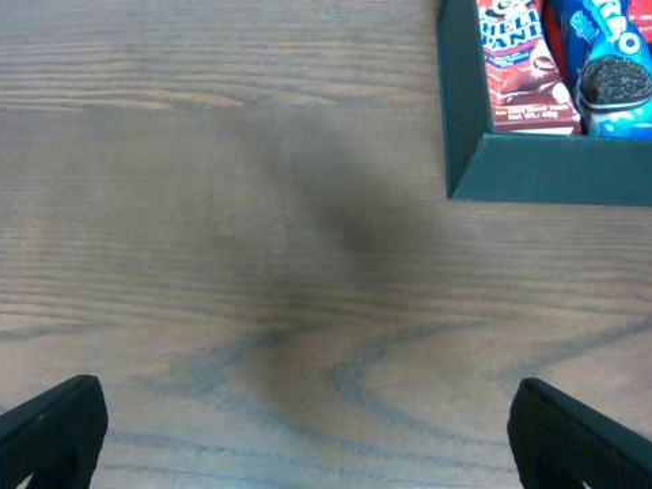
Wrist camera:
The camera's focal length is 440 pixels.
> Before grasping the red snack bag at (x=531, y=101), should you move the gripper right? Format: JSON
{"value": true}
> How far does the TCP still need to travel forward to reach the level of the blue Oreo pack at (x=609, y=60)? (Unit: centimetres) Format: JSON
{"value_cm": 22.2}
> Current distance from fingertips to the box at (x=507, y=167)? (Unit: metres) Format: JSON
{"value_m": 0.242}
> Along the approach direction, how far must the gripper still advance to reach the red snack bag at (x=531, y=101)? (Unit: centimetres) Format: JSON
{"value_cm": 22.9}
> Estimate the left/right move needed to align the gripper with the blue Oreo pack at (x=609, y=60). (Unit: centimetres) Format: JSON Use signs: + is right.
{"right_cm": 18.9}
